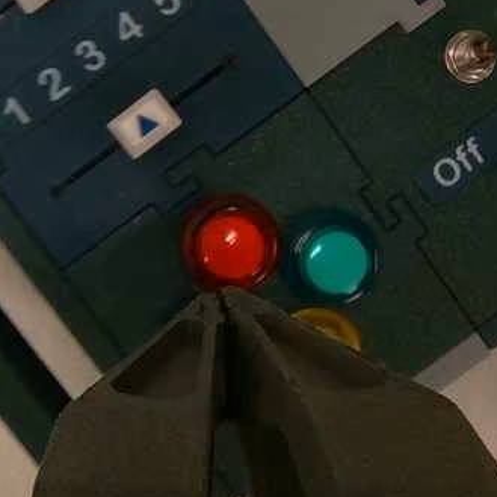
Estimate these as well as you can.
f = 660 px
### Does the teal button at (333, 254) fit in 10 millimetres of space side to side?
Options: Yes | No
No

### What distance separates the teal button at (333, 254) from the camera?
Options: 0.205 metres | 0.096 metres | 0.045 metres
0.205 metres

